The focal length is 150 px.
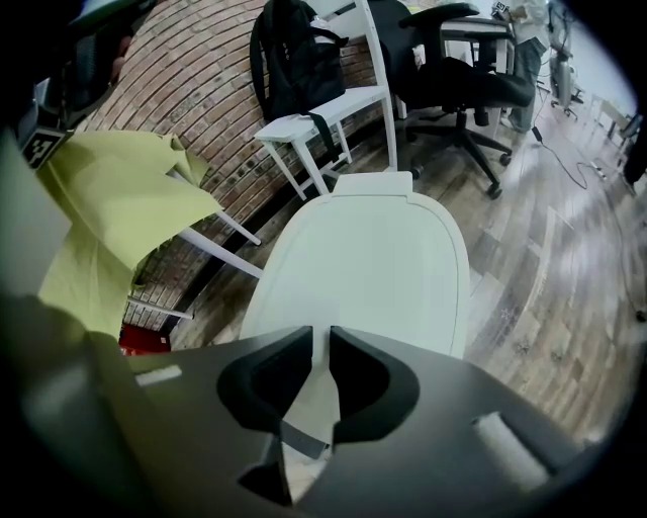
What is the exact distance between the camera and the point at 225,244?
0.827 metres

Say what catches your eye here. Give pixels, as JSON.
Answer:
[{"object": "black backpack", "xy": [294, 46]}, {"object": "black office chair", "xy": [456, 72]}]

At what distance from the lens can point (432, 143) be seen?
0.695m

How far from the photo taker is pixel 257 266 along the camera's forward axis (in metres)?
0.768

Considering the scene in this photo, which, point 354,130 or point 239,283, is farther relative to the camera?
point 354,130

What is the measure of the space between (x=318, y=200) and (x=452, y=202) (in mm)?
648

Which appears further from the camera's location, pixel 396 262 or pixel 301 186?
pixel 301 186

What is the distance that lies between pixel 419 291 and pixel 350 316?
6.5cm

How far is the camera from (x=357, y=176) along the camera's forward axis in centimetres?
19.4

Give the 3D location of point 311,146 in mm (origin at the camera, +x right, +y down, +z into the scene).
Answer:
(-71, -615, 770)

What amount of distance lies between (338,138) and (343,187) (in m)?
0.884

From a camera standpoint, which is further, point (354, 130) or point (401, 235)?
point (354, 130)

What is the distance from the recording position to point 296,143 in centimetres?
33.0

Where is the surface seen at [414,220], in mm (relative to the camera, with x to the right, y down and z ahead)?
(94, -34, 142)

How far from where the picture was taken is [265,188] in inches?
31.00

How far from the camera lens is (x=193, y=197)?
16.9 centimetres

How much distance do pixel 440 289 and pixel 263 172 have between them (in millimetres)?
877

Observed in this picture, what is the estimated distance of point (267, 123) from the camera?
574 millimetres
